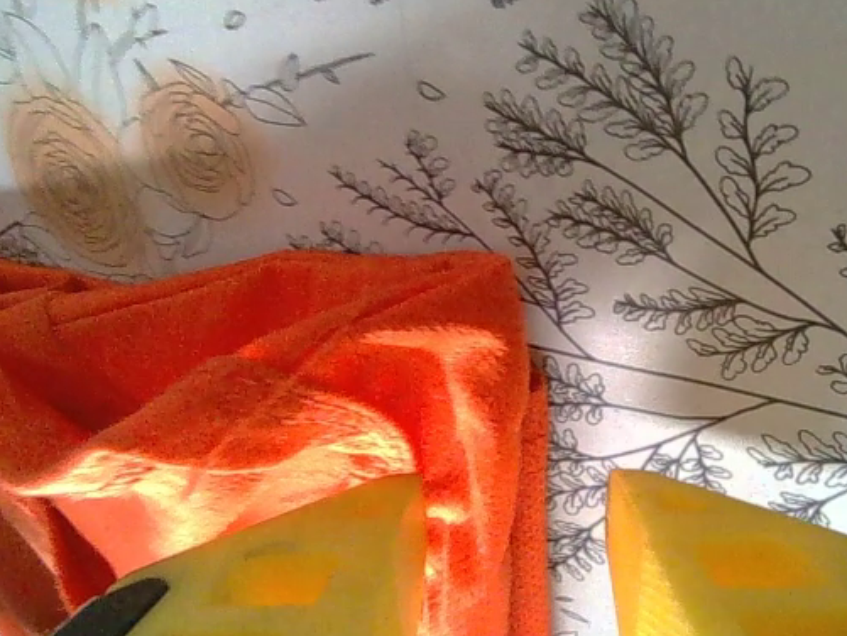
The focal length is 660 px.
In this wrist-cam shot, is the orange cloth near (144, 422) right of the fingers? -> no
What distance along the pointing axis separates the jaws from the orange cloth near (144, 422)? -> 0.014 m
